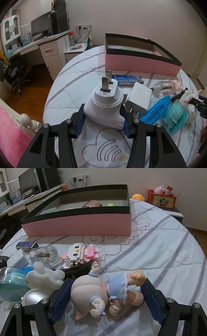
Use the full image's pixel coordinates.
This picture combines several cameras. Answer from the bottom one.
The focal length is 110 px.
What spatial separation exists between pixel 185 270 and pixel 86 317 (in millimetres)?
147

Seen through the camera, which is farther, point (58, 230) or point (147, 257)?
point (58, 230)

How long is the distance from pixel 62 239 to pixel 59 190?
1.245m

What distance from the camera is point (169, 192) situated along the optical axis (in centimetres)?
92.7

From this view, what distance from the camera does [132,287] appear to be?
0.369ft

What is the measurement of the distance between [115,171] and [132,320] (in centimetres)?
135.9

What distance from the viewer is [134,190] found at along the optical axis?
110.2cm

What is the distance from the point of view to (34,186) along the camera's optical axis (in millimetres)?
1052

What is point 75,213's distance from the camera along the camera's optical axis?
0.576ft

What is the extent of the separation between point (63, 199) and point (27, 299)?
40.1cm

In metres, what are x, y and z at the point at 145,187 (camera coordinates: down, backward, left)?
(-0.796, -1.039, -0.505)

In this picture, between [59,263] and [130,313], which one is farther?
[59,263]

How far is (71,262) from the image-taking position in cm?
13.5

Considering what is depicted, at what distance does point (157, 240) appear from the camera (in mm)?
168

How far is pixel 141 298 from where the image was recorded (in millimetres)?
91

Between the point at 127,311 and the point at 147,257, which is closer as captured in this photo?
the point at 127,311

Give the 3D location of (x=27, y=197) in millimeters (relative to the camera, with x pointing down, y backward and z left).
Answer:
(-808, -1115, 1136)

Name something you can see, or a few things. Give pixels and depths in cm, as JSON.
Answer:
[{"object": "brick kitten", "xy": [81, 255], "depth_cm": 14.1}, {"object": "doll", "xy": [107, 292], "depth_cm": 9.4}]
